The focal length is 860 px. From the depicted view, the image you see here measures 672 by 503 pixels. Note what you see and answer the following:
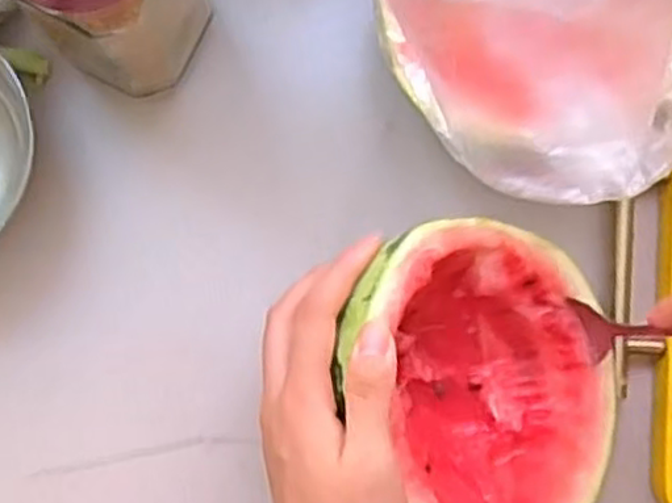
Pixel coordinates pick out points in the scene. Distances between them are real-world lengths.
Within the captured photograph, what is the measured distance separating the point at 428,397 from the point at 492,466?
0.048 m

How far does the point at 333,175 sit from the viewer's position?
0.521 metres

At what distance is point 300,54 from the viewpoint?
0.524 meters

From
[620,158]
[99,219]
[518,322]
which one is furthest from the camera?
[99,219]

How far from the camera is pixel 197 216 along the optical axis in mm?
508

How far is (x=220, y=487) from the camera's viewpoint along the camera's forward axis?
49.7 centimetres

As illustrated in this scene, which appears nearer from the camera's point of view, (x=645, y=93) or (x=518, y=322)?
(x=645, y=93)

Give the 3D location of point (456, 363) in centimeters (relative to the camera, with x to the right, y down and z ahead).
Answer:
(6.4, 6.0, 47.6)

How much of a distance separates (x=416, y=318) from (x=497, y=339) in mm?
45

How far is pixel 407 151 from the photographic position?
0.524m

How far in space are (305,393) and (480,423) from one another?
127mm

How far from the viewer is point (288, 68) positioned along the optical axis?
523 mm

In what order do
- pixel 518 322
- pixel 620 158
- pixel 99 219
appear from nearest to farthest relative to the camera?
pixel 620 158 → pixel 518 322 → pixel 99 219

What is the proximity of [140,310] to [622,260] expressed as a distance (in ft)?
0.903

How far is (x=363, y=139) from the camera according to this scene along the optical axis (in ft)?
1.718

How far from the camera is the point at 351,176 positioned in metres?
0.522

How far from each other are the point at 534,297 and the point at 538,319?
12mm

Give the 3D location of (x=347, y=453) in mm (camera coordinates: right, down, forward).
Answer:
(4, 87, 372)

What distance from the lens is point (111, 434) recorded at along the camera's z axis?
1.646 feet

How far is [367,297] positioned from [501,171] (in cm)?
8.5

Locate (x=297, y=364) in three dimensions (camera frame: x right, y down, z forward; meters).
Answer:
(-0.018, 0.052, 0.395)

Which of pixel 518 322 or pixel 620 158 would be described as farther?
pixel 518 322
